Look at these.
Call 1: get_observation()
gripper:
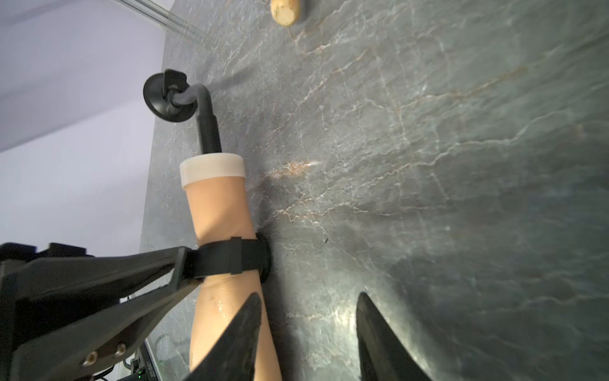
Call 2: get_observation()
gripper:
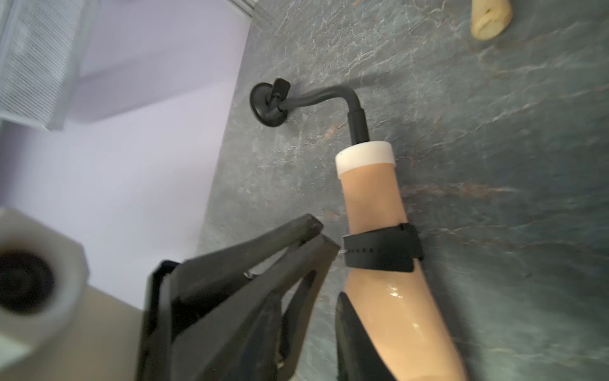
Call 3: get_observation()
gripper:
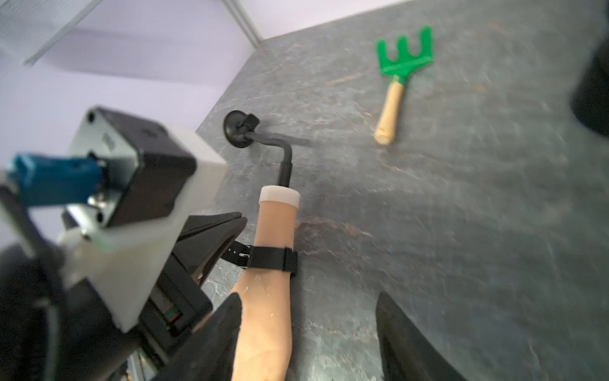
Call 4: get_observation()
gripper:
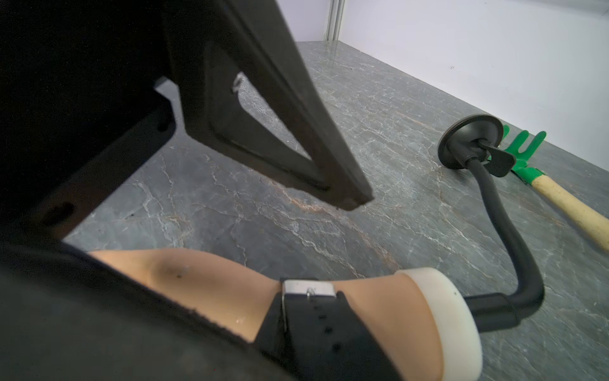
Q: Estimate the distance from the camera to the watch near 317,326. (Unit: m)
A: 0.063 meters.
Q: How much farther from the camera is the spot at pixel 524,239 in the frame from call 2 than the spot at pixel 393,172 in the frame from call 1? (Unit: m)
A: 0.023 meters.
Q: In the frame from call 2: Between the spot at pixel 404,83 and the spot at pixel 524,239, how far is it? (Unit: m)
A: 0.150 meters.
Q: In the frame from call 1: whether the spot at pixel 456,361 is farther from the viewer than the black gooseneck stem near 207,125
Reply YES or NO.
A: NO.
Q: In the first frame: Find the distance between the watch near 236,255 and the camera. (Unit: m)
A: 0.142 meters.
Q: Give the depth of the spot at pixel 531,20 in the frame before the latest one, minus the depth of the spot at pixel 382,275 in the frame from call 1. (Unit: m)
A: 0.139 meters.
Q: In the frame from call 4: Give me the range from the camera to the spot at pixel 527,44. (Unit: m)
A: 0.357 meters.
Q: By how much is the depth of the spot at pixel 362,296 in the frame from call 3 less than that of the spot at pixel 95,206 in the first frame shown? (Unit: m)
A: 0.304 meters.
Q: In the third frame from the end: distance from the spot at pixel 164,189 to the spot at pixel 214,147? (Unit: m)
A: 0.158 meters.
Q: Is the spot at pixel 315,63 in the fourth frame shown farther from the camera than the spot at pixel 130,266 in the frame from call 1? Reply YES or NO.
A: YES.
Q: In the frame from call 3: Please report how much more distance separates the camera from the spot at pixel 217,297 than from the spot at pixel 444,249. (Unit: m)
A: 0.106 meters.
